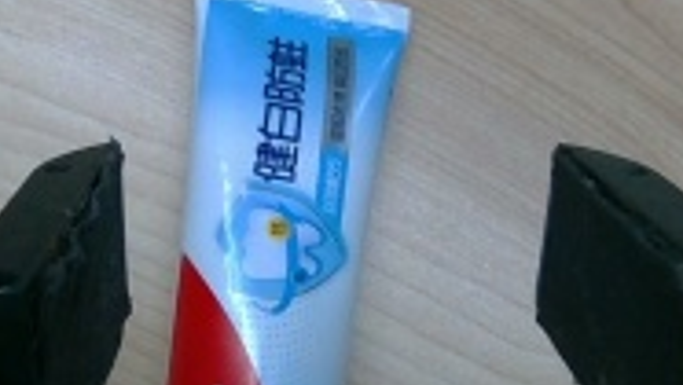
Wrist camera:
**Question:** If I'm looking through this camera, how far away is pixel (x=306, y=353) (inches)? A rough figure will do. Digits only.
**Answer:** 7

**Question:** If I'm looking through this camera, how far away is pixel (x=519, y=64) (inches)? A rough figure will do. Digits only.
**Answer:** 9

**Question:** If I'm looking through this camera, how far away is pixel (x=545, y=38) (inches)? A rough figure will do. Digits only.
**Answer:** 9

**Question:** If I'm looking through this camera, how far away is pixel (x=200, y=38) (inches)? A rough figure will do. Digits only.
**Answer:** 8

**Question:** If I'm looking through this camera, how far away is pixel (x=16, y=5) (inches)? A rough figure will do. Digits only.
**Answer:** 8

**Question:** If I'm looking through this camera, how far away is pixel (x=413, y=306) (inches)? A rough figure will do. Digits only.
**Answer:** 8

